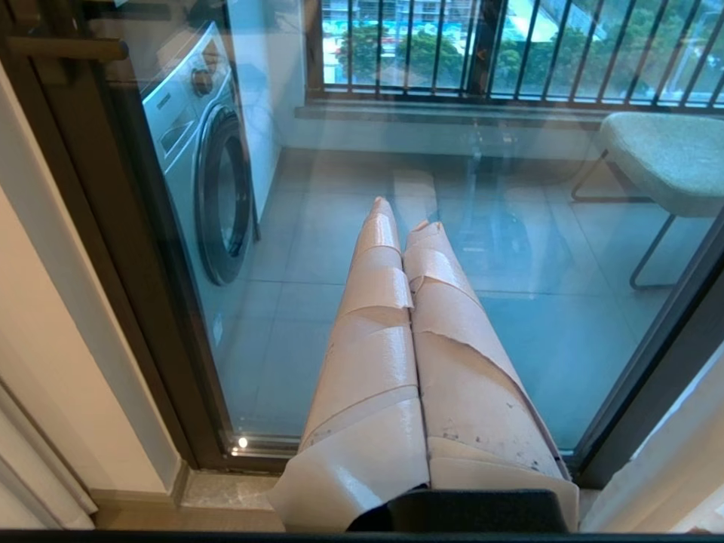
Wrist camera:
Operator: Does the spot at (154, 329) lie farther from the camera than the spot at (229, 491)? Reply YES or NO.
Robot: NO
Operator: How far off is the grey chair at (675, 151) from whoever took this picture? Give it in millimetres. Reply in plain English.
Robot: I'd say 606 mm.
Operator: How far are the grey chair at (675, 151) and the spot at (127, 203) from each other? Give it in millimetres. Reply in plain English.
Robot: Estimated: 706 mm.
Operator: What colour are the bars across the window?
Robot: The window bars are black.
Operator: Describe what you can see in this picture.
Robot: Two gripper fingers wrapped in pale tape point toward a dark-framed glass door, with a washing machine, a seat and a barred window on the tiled balcony beyond it.
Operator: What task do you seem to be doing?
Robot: Possibly approaching or opening a glass door
